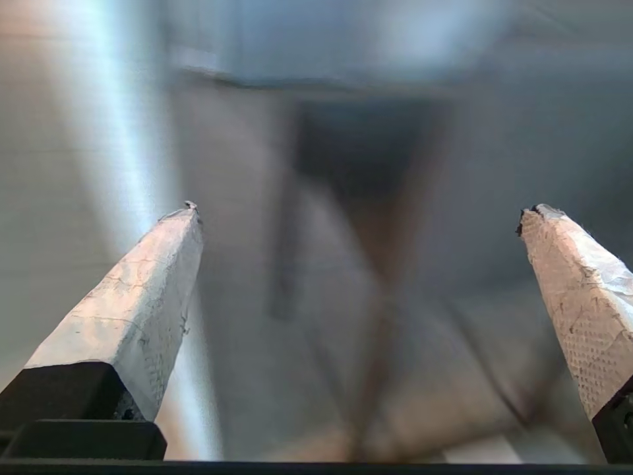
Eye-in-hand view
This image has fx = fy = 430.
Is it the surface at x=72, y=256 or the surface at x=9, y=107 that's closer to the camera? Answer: the surface at x=72, y=256
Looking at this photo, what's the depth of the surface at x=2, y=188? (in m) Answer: about 1.32 meters
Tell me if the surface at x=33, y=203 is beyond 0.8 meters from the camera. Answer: yep
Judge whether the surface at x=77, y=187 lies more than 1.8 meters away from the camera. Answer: nope
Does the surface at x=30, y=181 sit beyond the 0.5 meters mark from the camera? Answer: yep
